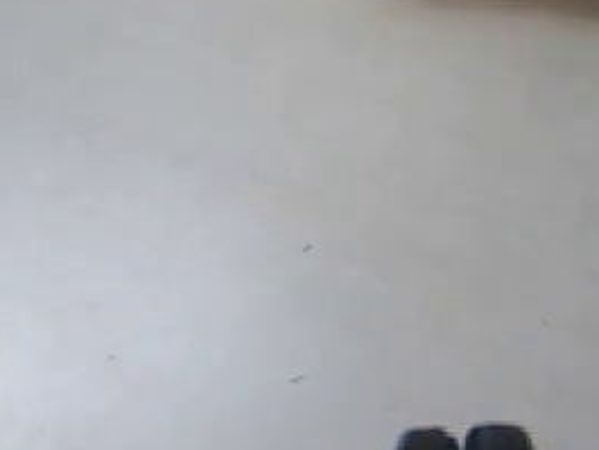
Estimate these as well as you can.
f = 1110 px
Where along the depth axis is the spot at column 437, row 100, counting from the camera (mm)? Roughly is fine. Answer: 488 mm
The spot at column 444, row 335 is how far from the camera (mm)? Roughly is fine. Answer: 415 mm
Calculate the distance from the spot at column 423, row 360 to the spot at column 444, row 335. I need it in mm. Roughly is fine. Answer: 13 mm
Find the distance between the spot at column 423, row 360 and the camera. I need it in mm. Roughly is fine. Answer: 411 mm
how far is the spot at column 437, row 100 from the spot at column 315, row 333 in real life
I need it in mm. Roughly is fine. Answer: 124 mm
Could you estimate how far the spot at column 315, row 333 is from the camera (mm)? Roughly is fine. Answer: 433 mm
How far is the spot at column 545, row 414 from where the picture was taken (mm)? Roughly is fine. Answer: 383 mm
